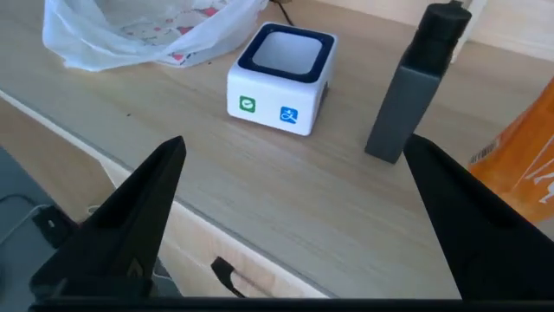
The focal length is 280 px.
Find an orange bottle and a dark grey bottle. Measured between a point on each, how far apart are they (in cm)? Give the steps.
Orange bottle: pixel (524, 165), depth ≈ 19.6 cm
Dark grey bottle: pixel (415, 87), depth ≈ 21.5 cm
Difference in the image plane ≈ 9.0 cm
Depth difference = 21.5 - 19.6 = 1.9 cm
Distance = √(difference in the image plane² + depth difference²) = √(9.0² + 1.9²) = 9.2 cm
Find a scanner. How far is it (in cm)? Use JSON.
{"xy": [281, 80], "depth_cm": 27.0}
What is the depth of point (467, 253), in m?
0.082
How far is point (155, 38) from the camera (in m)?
0.448
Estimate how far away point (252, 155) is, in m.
0.287
